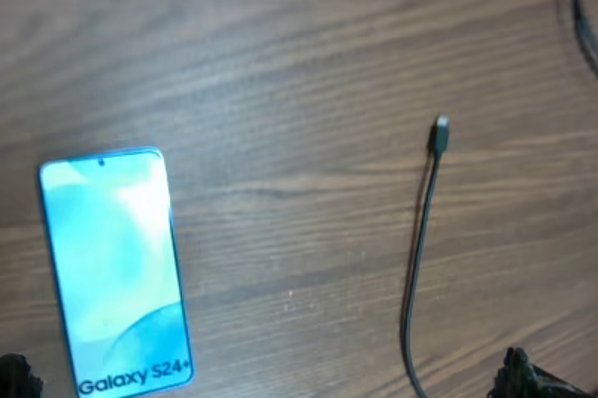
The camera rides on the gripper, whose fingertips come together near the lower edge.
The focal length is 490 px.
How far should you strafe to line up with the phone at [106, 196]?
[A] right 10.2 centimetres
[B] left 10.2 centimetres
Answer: B
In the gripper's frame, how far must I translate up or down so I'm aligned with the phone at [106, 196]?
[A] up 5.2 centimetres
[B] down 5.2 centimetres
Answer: B
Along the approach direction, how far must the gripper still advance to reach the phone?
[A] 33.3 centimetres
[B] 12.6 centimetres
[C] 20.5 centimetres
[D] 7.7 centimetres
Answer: C
